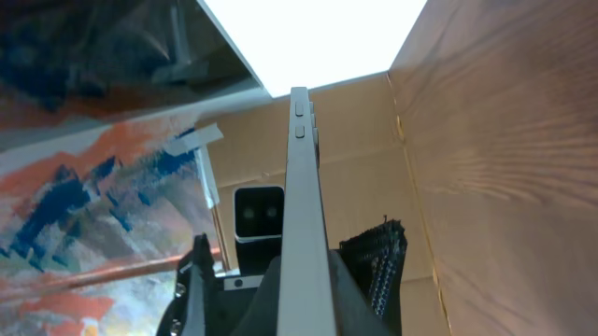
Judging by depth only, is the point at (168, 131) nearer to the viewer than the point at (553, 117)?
Nope.
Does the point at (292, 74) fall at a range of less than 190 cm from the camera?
Yep.
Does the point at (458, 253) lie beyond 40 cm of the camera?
Yep.
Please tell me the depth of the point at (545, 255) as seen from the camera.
From where the picture was taken, the point at (545, 255) is about 36.3 cm away.
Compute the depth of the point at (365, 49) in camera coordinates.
From where the picture was taken, the point at (365, 49) is about 70.5 cm away.
